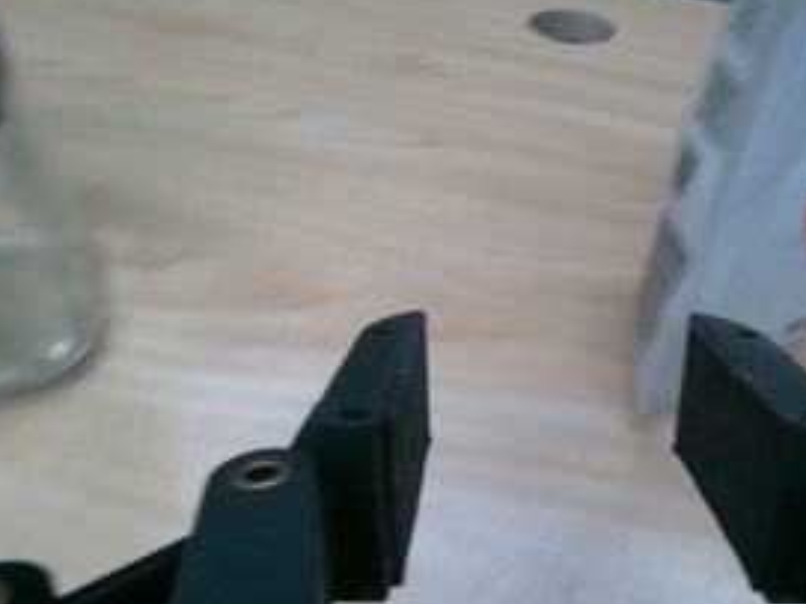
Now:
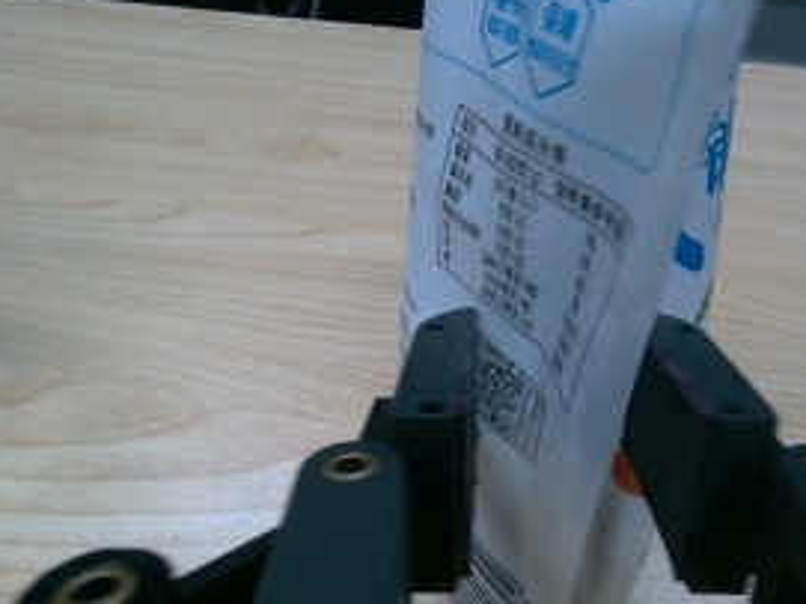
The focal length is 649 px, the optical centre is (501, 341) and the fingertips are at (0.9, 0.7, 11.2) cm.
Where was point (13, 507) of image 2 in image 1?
[157, 357]
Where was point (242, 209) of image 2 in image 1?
[355, 117]
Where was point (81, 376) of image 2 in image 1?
[212, 250]
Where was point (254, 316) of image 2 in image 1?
[371, 214]
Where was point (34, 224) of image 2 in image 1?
[157, 112]
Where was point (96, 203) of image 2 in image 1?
[215, 99]
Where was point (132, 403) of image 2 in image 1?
[260, 279]
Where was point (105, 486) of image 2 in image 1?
[241, 348]
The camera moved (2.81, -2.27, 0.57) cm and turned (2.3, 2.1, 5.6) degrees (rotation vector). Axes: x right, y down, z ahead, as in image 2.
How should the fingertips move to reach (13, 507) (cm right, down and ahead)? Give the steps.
Match in image 1: (157, 357)
Lens distortion: small
Corrected for the turn = (157, 357) rotated by (-2.3, -2.1, -5.6) degrees = (129, 419)
Disparity in x = 129 − 13 = 116 px
Pixels from centre = 129 − 501 = -372 px
Depth = (focal length × move right − pixels from centre × move ahead) / disparity = (649 × 2.81 − (-372) × 0.57) / 116 = (1823.69 − (-212.04)) / 116 = 2035.73 / 116 = 17.5 cm
Right of the camera = (x − centre x) × depth / focal length = (13 − 501) × 17.5 / 649 = -13.2 cm
Down from the camera = (y − centre y) × depth / focal length = (507 − 341) × 17.5 / 649 = 4.5 cm
Offset = (right, down, depth) − fingertips = (-13.2, 4.5, 17.5) − (0.9, 0.7, 11.2) = (-14.1, 3.8, 6.3) cm
Between the fingers? no
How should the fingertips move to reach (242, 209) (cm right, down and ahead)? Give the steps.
Match in image 1: (355, 117)
Lens distortion: small
Corrected for the turn = (355, 117) rotated by (-2.3, -2.1, -5.6) degrees = (312, 160)
Disparity in x = 312 − 242 = 70 px
Pixels from centre = 312 − 501 = -189 px
Depth = (focal length × move right − pixels from centre × move ahead) / disparity = (649 × 2.81 − (-189) × 0.57) / 70 = (1823.69 − (-107.73)) / 70 = 1931.42 / 70 = 27.6 cm
Right of the camera = (x − centre x) × depth / focal length = (242 − 501) × 27.6 / 649 = -11.0 cm
Down from the camera = (y − centre y) × depth / focal length = (209 − 341) × 27.6 / 649 = -5.6 cm
Offset = (right, down, depth) − fingertips = (-11.0, -5.6, 27.6) − (0.9, 0.7, 11.2) = (-11.9, -6.3, 16.4) cm
Between the fingers? no
